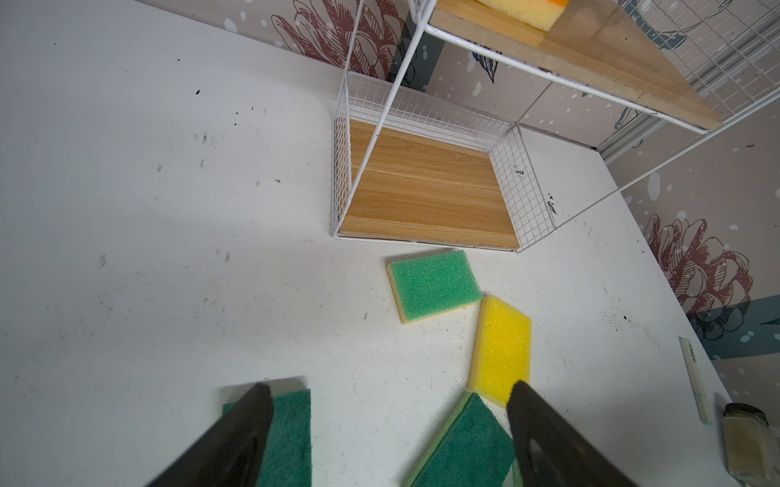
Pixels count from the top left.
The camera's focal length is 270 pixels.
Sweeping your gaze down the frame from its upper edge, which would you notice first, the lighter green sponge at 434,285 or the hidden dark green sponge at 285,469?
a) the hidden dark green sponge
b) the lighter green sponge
b

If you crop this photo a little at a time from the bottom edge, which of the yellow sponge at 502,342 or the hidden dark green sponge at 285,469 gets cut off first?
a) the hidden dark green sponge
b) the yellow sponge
a

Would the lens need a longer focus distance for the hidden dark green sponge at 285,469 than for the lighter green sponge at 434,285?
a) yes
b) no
b

